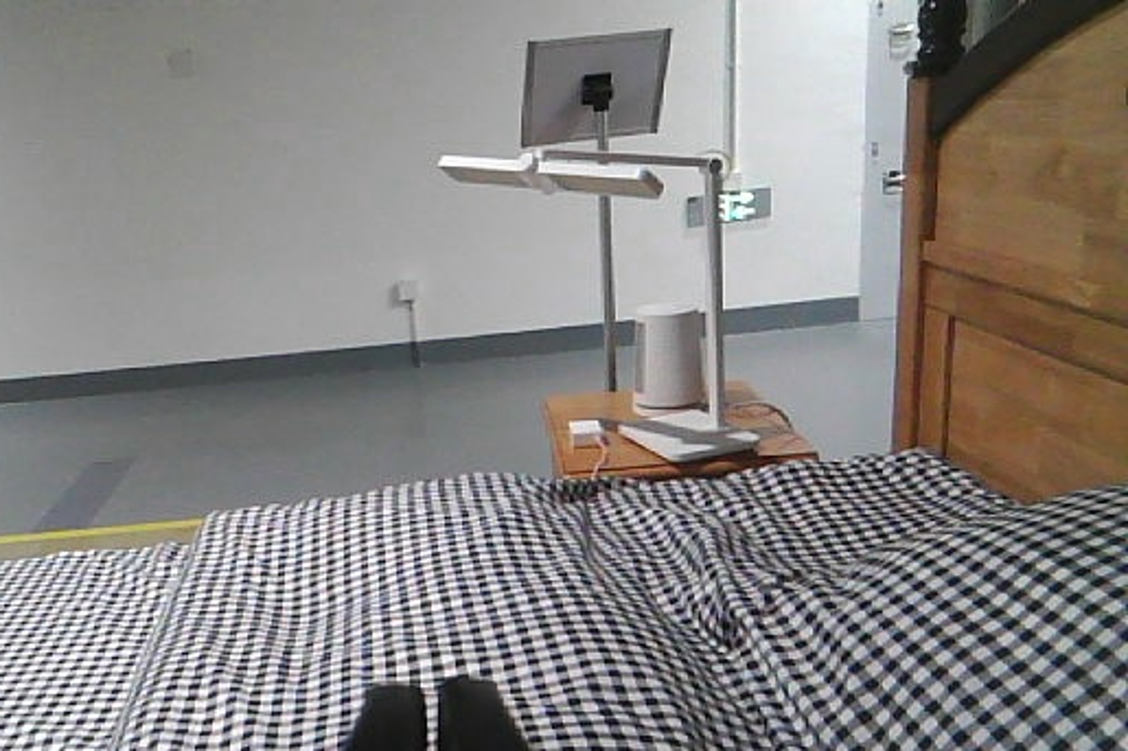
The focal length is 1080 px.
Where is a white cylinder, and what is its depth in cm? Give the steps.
Position in the image: (669, 357)
Endpoints: (671, 307), (671, 408)
Span in pixels = 408 - 307 = 101 px
Real span ≈ 17.8 cm
Distance = focal length × real span / span in pixels = 1080 × 17.8 / 101 = 190.3 cm
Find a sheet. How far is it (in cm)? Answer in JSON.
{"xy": [647, 636], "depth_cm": 100.3}
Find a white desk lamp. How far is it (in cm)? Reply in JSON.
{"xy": [603, 178], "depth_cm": 136.8}
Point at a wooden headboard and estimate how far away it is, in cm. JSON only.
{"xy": [1019, 287], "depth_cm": 117.4}
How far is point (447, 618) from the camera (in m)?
1.062
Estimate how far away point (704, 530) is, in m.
1.291
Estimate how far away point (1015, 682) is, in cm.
75.5
